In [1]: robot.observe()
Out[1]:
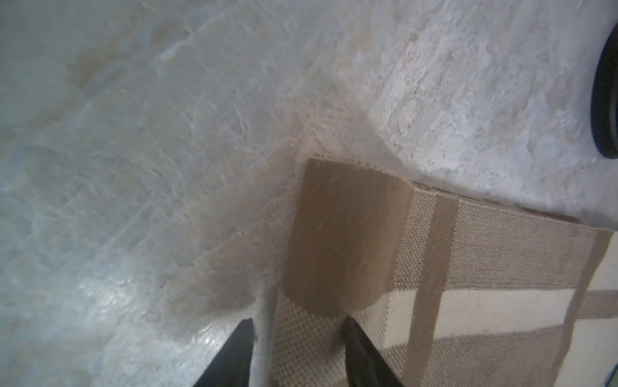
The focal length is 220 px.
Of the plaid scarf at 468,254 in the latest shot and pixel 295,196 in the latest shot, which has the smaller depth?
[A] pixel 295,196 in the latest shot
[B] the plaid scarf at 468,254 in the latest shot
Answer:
A
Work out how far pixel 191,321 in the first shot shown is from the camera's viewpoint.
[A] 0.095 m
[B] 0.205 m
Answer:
A
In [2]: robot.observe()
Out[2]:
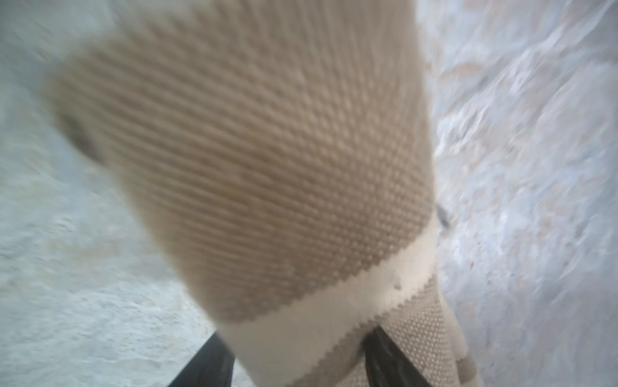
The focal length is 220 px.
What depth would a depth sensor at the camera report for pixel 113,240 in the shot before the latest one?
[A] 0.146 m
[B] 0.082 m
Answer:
B
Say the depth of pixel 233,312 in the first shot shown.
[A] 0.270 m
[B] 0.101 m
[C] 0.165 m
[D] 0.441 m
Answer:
B
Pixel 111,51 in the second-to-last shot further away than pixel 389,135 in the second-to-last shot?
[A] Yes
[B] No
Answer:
B
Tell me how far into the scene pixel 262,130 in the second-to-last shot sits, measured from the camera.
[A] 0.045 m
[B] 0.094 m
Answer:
B
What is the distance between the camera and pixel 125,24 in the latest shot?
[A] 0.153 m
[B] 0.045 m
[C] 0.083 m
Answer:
C
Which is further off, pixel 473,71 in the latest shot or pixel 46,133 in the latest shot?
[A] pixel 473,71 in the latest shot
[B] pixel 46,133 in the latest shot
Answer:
A
